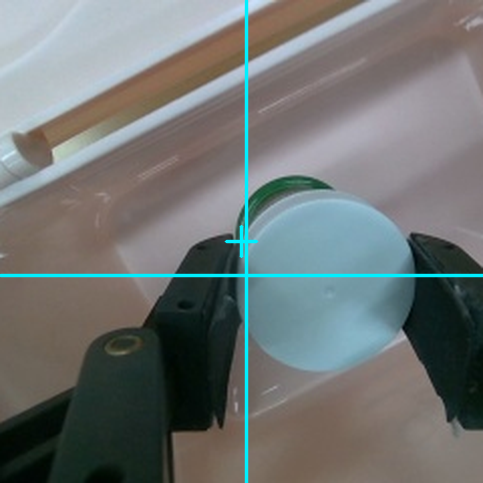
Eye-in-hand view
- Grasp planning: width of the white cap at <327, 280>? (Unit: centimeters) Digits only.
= 3.8
